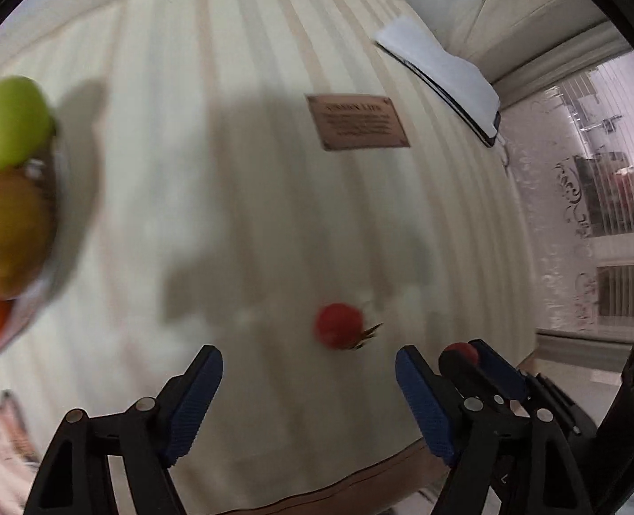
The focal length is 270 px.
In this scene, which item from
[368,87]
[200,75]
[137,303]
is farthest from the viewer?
[368,87]

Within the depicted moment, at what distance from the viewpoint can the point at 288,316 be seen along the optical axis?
0.154 m

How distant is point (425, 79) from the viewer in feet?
0.678

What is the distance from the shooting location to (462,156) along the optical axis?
0.701ft

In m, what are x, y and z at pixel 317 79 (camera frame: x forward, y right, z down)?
(0.176, 0.001, -0.136)

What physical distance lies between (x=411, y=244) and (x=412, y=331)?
0.061 meters

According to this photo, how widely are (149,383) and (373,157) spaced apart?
207 millimetres

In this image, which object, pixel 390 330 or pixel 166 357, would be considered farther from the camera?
pixel 390 330

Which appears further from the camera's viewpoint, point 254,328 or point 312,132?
point 312,132

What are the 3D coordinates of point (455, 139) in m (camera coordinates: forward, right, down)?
(0.213, 0.128, -0.111)

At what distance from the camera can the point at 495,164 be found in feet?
0.759

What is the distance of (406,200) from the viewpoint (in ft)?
0.612

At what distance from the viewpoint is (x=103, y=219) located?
125mm

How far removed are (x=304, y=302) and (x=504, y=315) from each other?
0.657 ft

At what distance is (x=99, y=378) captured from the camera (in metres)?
0.114

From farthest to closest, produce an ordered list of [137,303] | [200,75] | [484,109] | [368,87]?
1. [484,109]
2. [368,87]
3. [200,75]
4. [137,303]

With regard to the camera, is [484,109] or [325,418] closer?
[325,418]

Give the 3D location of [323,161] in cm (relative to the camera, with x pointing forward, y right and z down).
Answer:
(17.0, 0.4, -6.2)

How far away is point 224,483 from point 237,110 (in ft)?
0.819

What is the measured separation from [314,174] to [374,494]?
0.826ft

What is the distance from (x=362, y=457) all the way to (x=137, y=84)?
31.8 cm

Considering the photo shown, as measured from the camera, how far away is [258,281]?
15.1 cm

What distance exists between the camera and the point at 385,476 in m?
0.163
